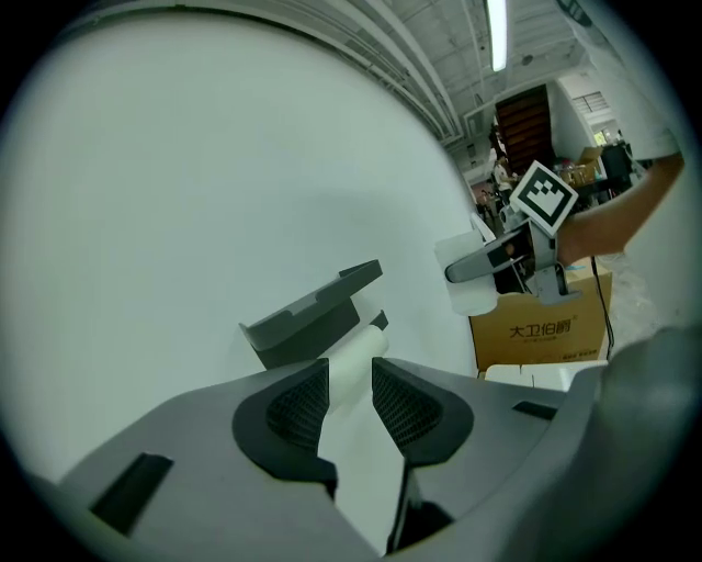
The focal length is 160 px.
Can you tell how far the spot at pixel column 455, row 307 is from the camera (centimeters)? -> 21.3 cm.
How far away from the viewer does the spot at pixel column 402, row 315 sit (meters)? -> 0.396 m.
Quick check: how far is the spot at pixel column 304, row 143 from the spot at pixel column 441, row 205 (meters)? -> 0.931 m.
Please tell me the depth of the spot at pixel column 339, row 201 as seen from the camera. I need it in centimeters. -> 32.6 cm.
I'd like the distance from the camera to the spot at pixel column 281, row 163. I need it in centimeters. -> 25.1 cm.
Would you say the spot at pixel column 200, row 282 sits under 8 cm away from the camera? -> No.
